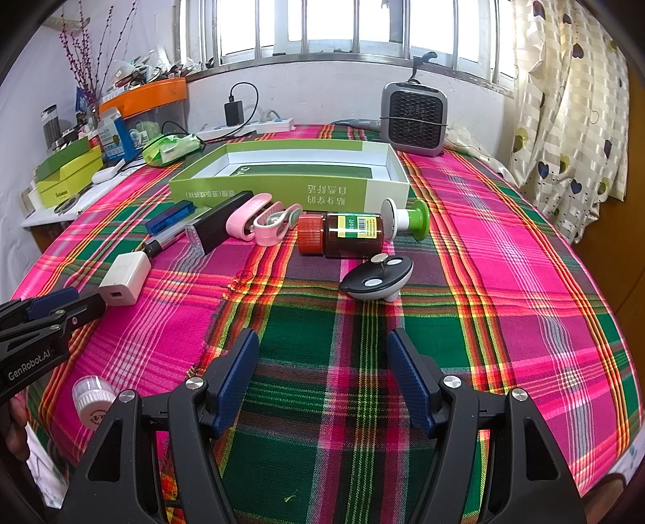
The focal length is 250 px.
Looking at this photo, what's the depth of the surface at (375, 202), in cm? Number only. 21
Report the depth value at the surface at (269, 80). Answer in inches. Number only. 21
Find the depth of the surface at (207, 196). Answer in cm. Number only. 22
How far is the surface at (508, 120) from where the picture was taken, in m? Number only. 0.47
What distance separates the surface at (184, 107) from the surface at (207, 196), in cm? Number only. 66
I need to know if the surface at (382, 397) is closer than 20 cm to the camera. Yes
